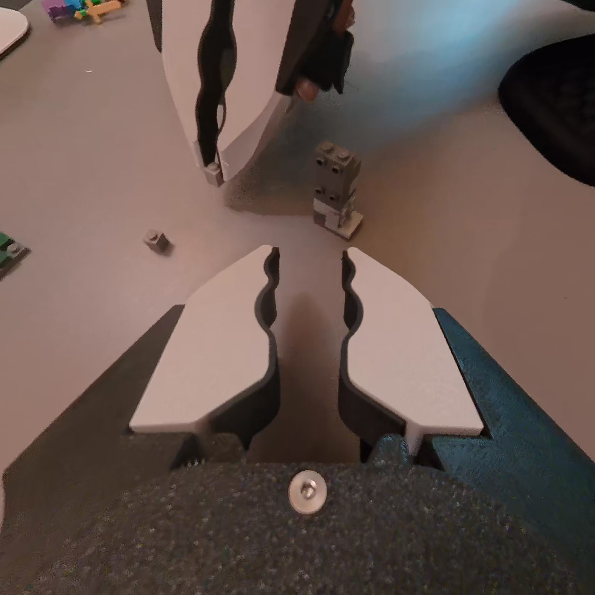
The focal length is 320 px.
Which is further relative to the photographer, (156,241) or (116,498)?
(156,241)

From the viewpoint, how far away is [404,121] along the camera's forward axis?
0.210 meters

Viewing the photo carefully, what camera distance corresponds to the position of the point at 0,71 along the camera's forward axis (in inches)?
9.39

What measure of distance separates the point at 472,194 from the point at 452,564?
0.194 meters

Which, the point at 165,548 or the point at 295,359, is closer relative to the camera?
the point at 165,548

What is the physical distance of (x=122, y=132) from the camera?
213 millimetres

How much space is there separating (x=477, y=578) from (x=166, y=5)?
207 mm

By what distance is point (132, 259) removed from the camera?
0.178 meters

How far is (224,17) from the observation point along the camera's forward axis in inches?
5.32

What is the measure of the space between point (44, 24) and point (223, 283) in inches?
13.09

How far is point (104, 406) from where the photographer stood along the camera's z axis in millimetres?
69

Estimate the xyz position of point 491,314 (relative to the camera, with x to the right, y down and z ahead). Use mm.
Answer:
(100, 8, 160)

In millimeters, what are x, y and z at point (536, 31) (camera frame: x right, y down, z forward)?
(203, -226, 241)

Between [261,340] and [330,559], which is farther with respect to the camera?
[261,340]

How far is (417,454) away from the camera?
0.066 m

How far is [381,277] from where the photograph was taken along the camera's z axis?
0.105m

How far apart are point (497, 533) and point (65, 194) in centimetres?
24.5

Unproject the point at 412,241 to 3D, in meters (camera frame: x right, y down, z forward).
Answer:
(0.067, -0.033, 0.177)

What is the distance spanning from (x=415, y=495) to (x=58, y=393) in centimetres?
16.5

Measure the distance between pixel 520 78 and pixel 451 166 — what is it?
0.088 meters

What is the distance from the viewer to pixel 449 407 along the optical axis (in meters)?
0.067

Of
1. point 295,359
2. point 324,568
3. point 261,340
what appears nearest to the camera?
point 324,568

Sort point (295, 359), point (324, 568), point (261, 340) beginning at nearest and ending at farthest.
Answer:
point (324, 568) < point (261, 340) < point (295, 359)
